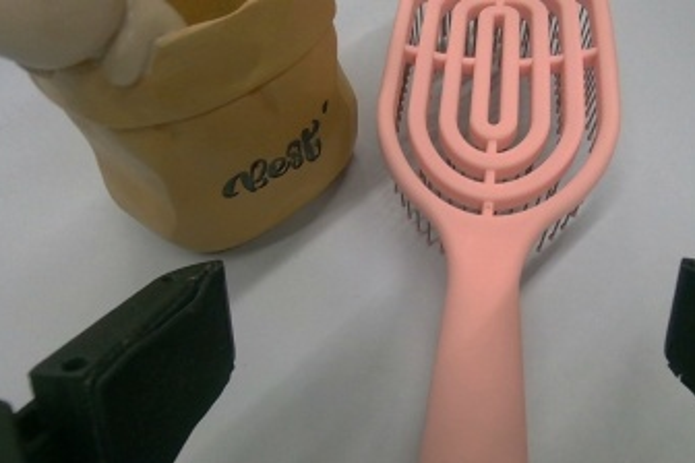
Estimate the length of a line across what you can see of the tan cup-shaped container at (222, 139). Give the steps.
True span: about 7.6 cm
Edges: (104, 175), (336, 56)
Apparent span = sqrt((336 - 104)^2 + (175 - 56)^2) = 261 px
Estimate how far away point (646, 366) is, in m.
0.14
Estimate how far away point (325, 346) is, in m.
0.14
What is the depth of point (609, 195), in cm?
16.4
